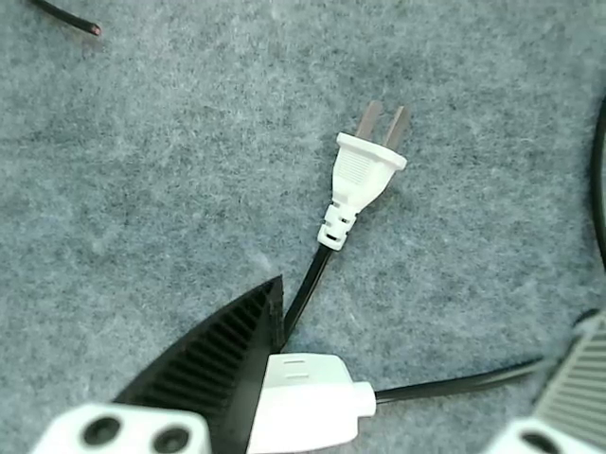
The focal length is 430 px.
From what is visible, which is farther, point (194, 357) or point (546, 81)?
point (546, 81)

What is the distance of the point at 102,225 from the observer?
0.531 feet

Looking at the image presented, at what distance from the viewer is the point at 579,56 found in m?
0.15

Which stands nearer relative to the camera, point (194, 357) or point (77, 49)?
point (194, 357)

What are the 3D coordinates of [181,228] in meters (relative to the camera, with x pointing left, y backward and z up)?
(0.045, -0.159, 0.000)

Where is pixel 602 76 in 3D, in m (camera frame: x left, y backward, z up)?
(-0.106, -0.151, 0.054)

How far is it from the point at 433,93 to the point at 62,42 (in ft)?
0.47

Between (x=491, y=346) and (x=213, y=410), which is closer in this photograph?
(x=213, y=410)

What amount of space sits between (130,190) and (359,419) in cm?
11.9

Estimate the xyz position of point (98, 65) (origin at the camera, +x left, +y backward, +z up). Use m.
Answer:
(0.077, -0.164, 0.062)

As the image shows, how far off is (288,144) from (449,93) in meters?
0.06

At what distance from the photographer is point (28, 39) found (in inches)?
6.53

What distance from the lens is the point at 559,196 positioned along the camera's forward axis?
15.1cm

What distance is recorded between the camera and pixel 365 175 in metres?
0.14

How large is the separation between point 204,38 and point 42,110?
68mm

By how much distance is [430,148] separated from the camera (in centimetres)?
15.4

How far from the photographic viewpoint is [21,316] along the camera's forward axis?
16.3 centimetres

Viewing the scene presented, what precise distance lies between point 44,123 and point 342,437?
15.5 centimetres

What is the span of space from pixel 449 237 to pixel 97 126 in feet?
0.45

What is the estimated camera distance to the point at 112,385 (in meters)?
0.16

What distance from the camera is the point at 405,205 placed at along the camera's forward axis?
0.505 feet
